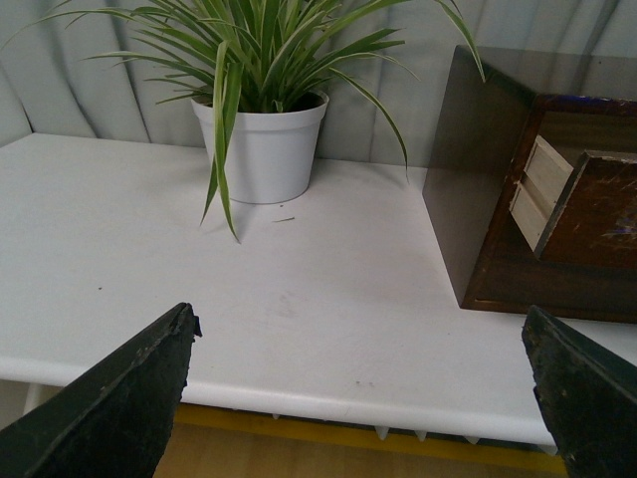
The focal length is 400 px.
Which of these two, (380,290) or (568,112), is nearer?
(568,112)

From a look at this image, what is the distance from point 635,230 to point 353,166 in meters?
0.462

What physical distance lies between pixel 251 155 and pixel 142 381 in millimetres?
454

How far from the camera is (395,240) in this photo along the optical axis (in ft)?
1.645

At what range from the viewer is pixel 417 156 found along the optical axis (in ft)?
2.190

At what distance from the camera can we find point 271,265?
0.446m

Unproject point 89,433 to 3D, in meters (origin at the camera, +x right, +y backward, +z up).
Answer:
(-0.035, -0.061, -0.029)

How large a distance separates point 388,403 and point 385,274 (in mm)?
165

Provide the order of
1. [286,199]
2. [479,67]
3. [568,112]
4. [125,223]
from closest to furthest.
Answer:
1. [568,112]
2. [479,67]
3. [125,223]
4. [286,199]

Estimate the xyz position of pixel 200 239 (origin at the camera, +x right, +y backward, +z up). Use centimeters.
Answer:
(-14.2, -48.1, 0.6)

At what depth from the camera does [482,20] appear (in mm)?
532

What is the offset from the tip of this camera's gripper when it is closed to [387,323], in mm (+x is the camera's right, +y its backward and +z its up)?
(56, -278, -57)

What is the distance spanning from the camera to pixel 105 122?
0.703 m

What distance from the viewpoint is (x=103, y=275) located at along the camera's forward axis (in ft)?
1.382

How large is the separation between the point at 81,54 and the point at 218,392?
60.5 cm

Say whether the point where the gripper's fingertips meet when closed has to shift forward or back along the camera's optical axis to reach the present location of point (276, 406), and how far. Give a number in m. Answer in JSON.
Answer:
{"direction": "forward", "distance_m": 0.207}

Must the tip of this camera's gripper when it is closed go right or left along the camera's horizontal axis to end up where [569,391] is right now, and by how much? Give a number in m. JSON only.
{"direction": "right", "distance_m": 0.042}

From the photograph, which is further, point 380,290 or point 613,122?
point 380,290

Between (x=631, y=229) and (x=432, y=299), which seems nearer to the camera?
(x=631, y=229)

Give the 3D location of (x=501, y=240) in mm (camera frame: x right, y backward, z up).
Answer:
(163, -351, 4)

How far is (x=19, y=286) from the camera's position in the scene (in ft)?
1.317

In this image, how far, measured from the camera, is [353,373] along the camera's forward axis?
1.083 feet

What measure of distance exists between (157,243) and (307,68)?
287 mm

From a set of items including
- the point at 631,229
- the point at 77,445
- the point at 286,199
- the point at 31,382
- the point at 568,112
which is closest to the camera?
the point at 77,445

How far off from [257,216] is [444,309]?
26.8cm

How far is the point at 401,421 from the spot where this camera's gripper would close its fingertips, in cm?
24.1

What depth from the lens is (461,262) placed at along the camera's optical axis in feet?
1.333
